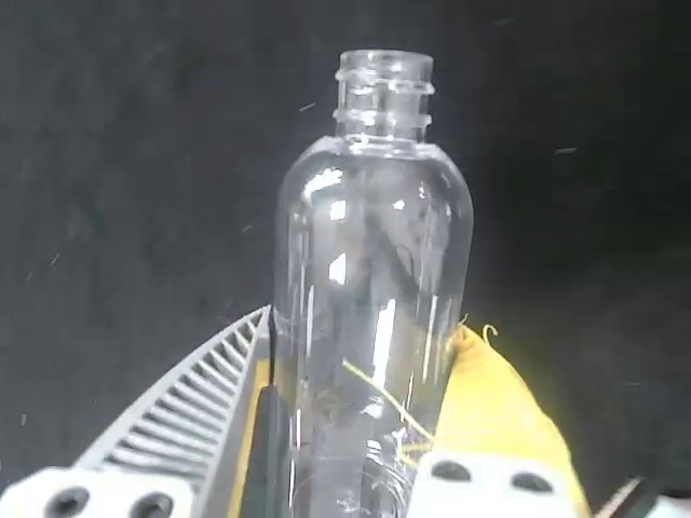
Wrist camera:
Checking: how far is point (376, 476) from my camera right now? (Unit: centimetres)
I'd say 10 cm.
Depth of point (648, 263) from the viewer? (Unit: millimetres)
135 mm or so.
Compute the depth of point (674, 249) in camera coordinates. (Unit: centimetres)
The depth is 13 cm.
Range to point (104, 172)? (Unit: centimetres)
Its depth is about 19 cm.
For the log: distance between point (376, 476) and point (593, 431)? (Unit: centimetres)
My estimate is 8 cm.
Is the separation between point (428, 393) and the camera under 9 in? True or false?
true
